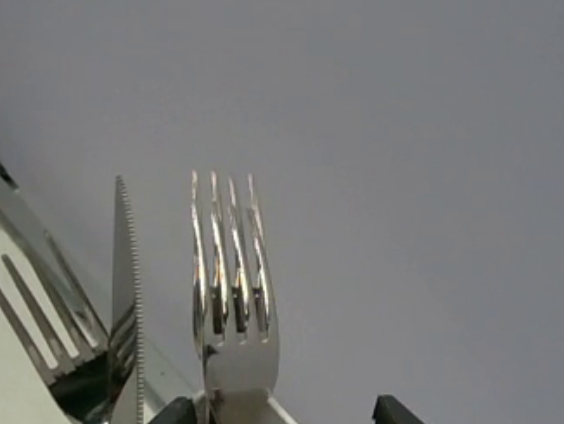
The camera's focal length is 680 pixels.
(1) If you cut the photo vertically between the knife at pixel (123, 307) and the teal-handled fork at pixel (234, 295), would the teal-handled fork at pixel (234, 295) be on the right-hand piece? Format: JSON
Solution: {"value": "yes"}
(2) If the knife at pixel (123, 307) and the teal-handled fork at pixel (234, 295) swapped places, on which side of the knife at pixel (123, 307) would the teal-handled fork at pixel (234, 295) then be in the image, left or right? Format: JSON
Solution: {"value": "left"}
